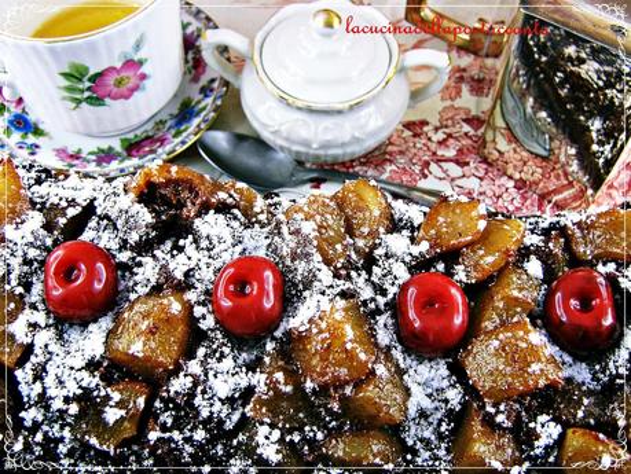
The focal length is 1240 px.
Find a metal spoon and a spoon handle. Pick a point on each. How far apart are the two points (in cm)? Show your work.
Metal spoon: at (279, 166), depth ≈ 53.2 cm
Spoon handle: at (385, 184), depth ≈ 52.8 cm
Gap across the image ≈ 4.6 cm
Depth gap = 53.2 − 52.8 = 0.4 cm
Straight-line distance = √(gap across the image² + depth gap²) = √(4.6² + 0.4²) = 4.6 cm
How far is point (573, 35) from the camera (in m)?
0.483
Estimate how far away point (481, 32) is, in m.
0.579
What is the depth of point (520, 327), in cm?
39.7
